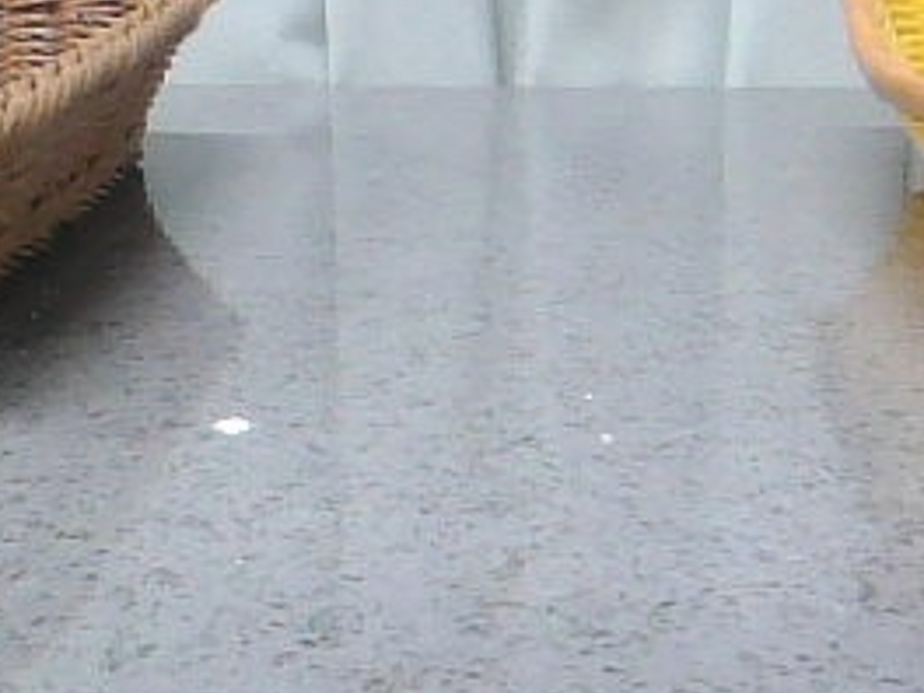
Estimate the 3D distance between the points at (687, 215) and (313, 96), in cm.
19.5
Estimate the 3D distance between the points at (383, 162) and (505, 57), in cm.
7.8
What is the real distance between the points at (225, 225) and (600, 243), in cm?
18.7
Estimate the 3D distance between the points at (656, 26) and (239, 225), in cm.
22.7
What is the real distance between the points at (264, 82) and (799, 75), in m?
0.26
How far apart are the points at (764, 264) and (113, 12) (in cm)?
34.3
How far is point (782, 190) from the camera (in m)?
0.85
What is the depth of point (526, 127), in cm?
85.6
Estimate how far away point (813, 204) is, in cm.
85.0
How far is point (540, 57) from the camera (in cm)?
84.3
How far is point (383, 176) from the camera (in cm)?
85.0
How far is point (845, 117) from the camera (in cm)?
83.3
